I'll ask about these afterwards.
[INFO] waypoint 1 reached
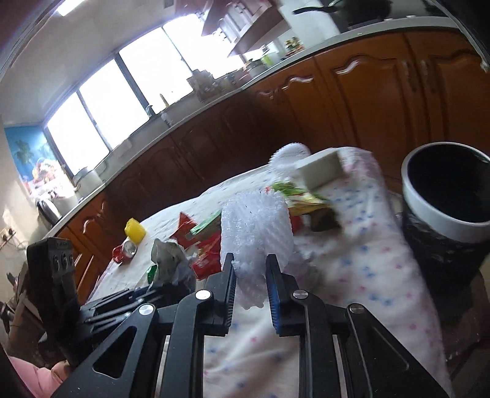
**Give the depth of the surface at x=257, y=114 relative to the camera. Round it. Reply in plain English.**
Looking through the camera, the surface at x=257, y=114 is about 1.4 m away.

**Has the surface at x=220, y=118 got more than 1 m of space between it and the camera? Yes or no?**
Yes

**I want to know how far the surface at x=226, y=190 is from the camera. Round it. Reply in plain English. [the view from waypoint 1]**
As far as I can tell, the surface at x=226, y=190 is 0.5 m from the camera.

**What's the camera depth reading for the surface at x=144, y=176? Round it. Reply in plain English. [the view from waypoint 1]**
The range from the camera to the surface at x=144, y=176 is 1.3 m.

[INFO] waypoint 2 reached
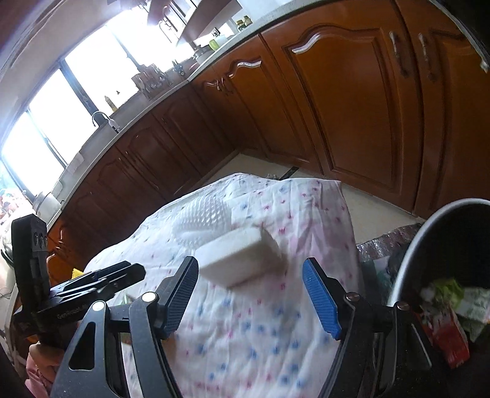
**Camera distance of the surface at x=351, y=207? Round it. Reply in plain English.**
The z-distance from the camera to the surface at x=351, y=207 is 0.7 m.

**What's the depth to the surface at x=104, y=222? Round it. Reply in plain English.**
Measured from the camera, the surface at x=104, y=222 is 1.1 m away.

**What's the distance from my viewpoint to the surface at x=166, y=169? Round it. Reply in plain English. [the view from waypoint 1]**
The surface at x=166, y=169 lies at roughly 1.4 m from the camera.

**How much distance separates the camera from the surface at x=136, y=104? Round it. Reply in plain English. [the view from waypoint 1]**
The surface at x=136, y=104 has a depth from the camera of 1.6 m.

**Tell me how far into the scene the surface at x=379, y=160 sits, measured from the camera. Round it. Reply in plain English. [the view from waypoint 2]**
The camera sees the surface at x=379, y=160 at a depth of 0.5 m.

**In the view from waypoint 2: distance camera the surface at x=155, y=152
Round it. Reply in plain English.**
The surface at x=155, y=152 sits 1.2 m from the camera.

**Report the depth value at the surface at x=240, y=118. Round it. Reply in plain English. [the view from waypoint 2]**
From where the picture was taken, the surface at x=240, y=118 is about 1.0 m away.

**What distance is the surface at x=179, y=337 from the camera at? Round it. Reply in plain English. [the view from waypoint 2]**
The camera is separated from the surface at x=179, y=337 by 0.2 m.

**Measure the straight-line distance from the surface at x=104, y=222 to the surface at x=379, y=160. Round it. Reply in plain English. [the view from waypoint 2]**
The vector from the surface at x=104, y=222 to the surface at x=379, y=160 has a length of 1.7 m.

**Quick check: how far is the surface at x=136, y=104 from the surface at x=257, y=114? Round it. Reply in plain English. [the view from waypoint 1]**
distance from the surface at x=136, y=104 to the surface at x=257, y=114 is roughly 1.4 m

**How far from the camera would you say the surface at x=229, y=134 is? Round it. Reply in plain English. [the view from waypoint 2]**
In camera coordinates, the surface at x=229, y=134 has a depth of 1.3 m.

